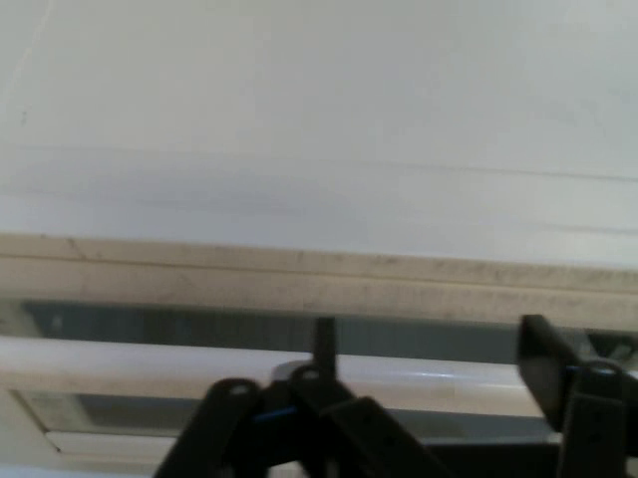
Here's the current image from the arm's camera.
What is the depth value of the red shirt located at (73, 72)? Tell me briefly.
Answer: This photo doesn't show any red shirt.
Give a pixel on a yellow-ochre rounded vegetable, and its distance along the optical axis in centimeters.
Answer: I don't see the yellow-ochre rounded vegetable anywhere in the frame.
